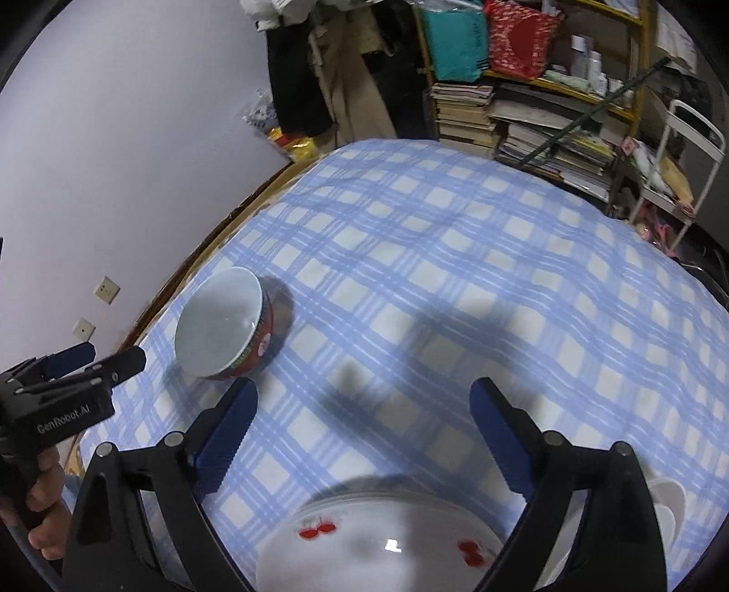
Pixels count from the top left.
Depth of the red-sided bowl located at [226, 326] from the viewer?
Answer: about 10.6 inches
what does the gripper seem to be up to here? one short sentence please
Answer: it looks like it's being used to handle or arrange dishes.
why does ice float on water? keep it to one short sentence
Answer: ice floats because it's less dense than liquid water.
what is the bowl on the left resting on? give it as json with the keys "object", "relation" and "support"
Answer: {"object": "bowl", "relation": "on", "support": "checked tablecloth"}
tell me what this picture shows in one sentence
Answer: a two-fingered gripper is held over a table with a blue and white checked cloth and some dishes on it, with a cluttered shelf in the background.
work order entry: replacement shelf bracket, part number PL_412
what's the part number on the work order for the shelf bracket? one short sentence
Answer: the part number is PL_412.
